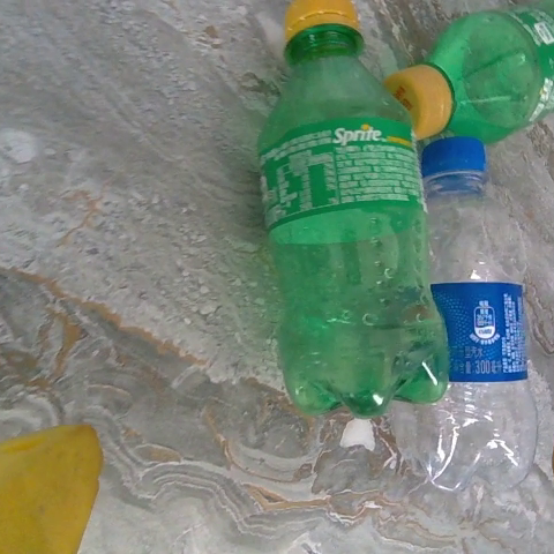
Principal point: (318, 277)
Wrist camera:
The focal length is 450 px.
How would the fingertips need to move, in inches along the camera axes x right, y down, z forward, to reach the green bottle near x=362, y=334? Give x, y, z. [0.5, -0.6, 2.2]
